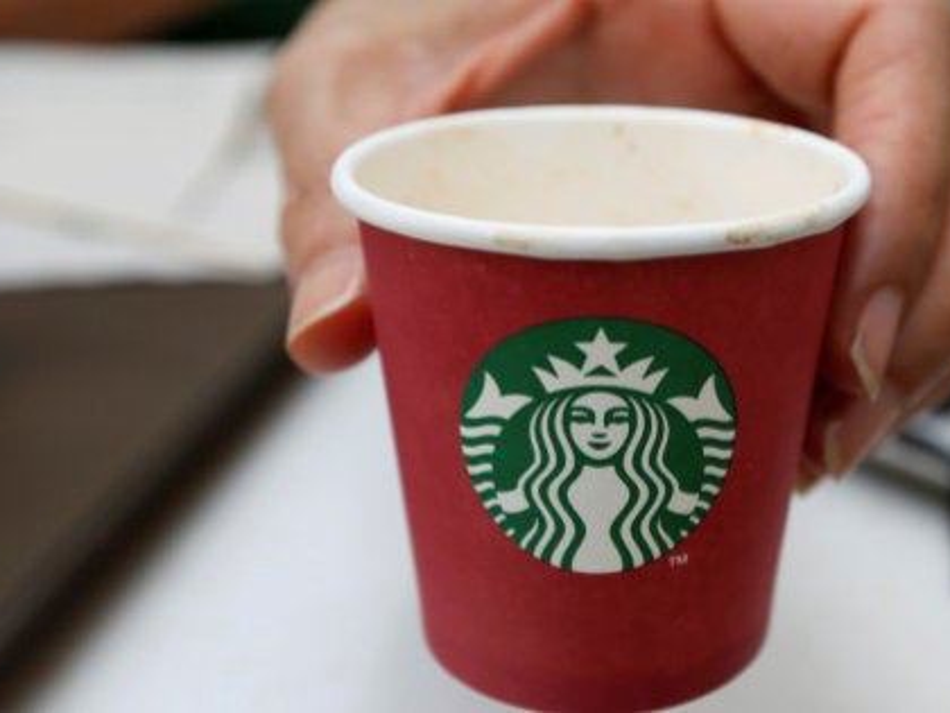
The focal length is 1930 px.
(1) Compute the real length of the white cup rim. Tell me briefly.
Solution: 0.063 m or so.
